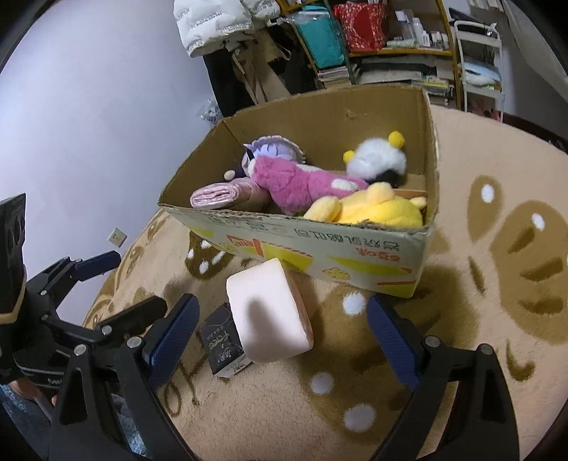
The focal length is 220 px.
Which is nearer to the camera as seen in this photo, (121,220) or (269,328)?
(269,328)

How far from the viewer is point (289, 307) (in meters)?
0.15

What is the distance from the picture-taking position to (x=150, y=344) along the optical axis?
68mm

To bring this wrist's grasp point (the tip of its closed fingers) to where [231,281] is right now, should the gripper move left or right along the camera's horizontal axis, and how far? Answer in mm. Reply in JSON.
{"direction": "left", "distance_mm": 43}

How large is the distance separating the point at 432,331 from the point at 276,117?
0.851 feet

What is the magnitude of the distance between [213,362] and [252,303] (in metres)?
0.08

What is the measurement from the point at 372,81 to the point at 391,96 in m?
0.91

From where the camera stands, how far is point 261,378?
0.560 feet

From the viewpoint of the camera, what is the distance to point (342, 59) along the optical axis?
2.312 feet

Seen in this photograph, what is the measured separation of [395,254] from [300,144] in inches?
7.57

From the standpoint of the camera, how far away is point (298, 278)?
0.21 m

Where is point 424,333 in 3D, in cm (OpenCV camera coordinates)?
(11.1, 7.8, 13.4)

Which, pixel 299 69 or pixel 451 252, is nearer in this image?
pixel 451 252

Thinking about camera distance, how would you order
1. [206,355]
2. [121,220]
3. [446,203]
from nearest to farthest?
[446,203] < [206,355] < [121,220]

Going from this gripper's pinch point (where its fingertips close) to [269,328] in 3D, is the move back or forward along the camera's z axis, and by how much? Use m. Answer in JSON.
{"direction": "forward", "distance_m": 0.019}

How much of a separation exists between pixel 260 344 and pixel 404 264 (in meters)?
0.11

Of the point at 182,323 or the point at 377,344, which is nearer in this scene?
the point at 182,323

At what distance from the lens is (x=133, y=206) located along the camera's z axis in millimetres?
1003

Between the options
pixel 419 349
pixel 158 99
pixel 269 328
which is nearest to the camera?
pixel 419 349

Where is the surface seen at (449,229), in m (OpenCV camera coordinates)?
(0.159, -0.006, 0.166)

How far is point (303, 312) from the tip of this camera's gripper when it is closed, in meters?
0.05

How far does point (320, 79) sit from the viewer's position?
0.85 m

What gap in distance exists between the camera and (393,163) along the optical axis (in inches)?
6.83

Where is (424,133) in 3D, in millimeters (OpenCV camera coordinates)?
(128, -92, 152)

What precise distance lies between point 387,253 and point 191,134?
1286mm

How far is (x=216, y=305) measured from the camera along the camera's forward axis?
23.9cm

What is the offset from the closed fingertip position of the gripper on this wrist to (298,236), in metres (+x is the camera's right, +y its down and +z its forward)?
(0.008, -0.036, -0.003)
